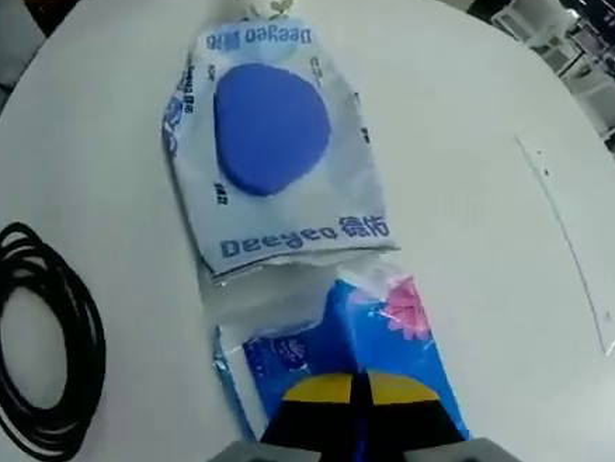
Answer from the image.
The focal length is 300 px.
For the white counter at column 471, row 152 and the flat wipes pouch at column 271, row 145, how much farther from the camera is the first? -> About 6.8 cm further away.
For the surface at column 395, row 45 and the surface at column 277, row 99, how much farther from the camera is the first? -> About 11.1 cm further away.
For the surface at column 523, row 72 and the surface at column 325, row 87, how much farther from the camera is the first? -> About 22.9 cm further away.
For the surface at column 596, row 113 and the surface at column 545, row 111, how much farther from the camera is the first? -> About 90.7 cm further away.
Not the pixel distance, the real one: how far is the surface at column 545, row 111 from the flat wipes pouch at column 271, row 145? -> They're about 50.8 cm apart.
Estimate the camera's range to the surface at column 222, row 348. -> Around 13.1 cm.
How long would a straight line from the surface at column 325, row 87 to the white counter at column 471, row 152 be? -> My estimate is 14.9 cm.
